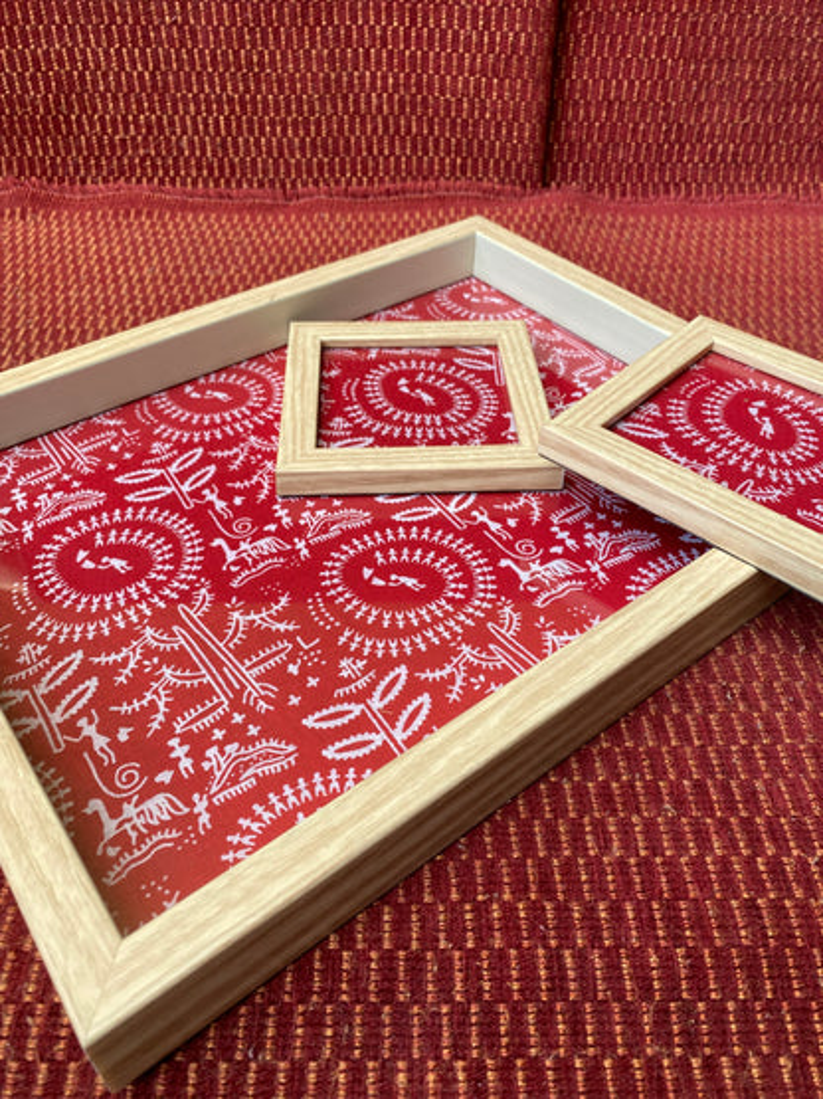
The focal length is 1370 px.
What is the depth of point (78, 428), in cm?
55.9
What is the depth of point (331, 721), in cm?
45.4
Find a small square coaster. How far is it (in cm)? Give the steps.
Pixel: (412, 460)
Endpoints: (283, 416), (547, 416)
Size in the image = 547 - 283 = 264 px
True size ~ 10.2 cm
Depth = focal length * true size / size in the image = 1370 * 10.2 / 264 = 52.9 cm
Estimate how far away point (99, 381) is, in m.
0.560
